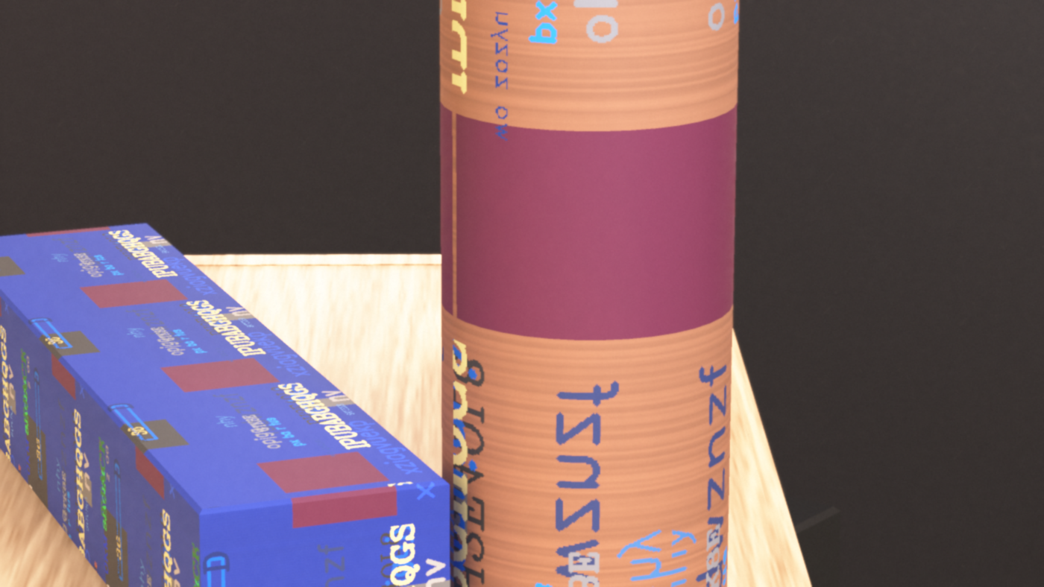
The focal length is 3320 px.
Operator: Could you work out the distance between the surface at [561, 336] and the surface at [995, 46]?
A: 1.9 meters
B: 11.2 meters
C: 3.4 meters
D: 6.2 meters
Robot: C
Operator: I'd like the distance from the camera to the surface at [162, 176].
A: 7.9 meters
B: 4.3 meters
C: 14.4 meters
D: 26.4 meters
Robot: B
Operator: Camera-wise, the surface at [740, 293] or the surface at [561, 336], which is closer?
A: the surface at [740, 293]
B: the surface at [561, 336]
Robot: B
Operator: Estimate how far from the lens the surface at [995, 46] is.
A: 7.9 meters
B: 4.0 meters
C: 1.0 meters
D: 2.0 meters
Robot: B
